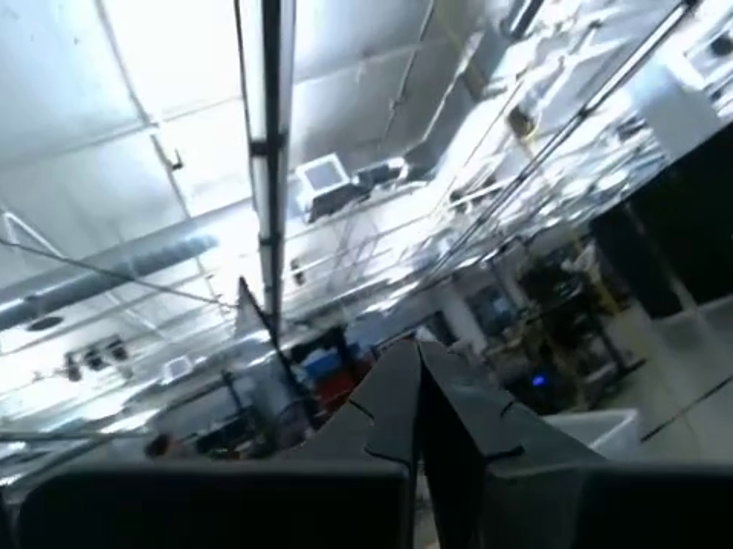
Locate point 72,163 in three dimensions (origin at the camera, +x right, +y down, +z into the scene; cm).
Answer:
(-163.7, -61.6, 274.9)

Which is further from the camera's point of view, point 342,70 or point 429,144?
point 429,144

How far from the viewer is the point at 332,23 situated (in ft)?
8.701

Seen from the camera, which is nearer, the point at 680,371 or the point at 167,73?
the point at 167,73

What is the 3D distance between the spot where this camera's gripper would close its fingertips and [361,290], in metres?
5.300

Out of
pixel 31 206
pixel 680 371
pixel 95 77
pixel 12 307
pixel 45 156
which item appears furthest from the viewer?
pixel 680 371

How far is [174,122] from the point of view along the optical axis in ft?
9.127

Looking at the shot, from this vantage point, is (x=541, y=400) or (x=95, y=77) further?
(x=541, y=400)

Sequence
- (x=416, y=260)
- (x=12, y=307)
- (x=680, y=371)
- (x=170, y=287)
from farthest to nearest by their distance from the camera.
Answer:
(x=416, y=260) → (x=170, y=287) → (x=680, y=371) → (x=12, y=307)

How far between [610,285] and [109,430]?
514.2cm

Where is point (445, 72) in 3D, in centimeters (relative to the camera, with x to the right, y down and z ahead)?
(54.7, -140.4, 343.7)

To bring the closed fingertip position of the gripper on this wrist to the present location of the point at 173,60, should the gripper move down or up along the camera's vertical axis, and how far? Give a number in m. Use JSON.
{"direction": "up", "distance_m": 1.066}

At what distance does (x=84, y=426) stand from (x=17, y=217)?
2.541 metres

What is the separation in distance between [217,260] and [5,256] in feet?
5.027

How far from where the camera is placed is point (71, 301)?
3.678m

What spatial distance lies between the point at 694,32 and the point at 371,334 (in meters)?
3.814

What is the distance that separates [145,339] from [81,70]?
326.1 centimetres

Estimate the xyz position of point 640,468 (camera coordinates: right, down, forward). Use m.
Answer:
(0.020, 0.014, 0.036)

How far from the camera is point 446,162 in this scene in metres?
4.558

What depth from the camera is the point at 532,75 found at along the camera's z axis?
3.764m

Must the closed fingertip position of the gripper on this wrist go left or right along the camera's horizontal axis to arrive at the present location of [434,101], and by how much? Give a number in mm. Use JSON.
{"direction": "right", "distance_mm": 497}

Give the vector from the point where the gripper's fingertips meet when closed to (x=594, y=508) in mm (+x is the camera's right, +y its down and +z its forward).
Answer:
(7, -2, -71)

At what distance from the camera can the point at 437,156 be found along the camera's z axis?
4.364m

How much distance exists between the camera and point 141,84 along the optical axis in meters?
2.465

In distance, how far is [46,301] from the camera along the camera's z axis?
11.756ft

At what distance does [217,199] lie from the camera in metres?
3.591

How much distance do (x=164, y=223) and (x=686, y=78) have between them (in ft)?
14.474
